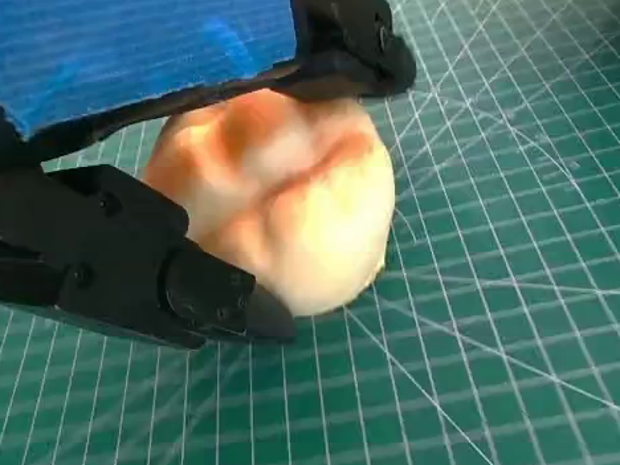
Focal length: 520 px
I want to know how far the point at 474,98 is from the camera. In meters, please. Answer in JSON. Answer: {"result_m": 0.194}
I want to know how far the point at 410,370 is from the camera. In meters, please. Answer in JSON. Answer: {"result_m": 0.136}
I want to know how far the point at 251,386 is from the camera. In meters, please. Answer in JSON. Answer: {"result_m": 0.142}
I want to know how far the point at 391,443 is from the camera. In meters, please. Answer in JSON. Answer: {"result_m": 0.126}
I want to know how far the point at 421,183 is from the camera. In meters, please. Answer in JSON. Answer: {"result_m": 0.174}
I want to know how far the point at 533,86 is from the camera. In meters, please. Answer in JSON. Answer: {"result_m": 0.190}
